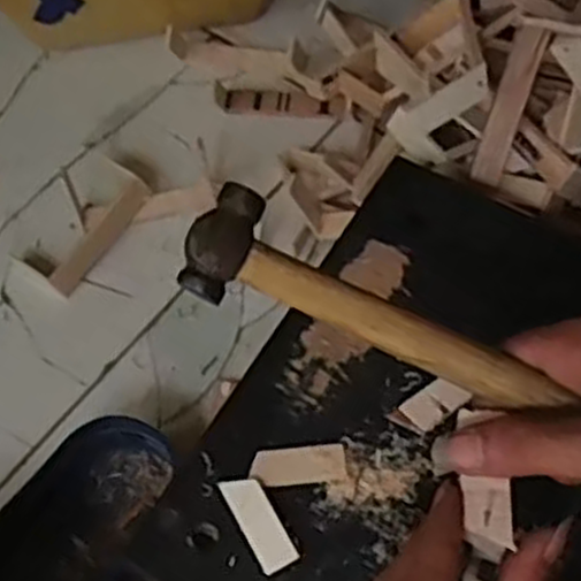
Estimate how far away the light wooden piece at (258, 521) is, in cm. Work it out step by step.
Endpoints: (236, 480), (284, 570)
Actual size: about 5.1 cm
Size in the image = sqrt((284 - 236)^2 + (570 - 480)^2) = 102 px
Focal length: about 890 px
Depth = focal length * actual size / size in the image = 890 * 5.1 / 102 = 44.5 cm
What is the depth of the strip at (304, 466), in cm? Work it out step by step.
Endpoints: (249, 471), (346, 462)
Actual size: about 5.0 cm
Size in the image = sqrt((346 - 249)^2 + (471 - 462)^2) = 97 px
Depth = focal length * actual size / size in the image = 890 * 5.0 / 97 = 45.9 cm
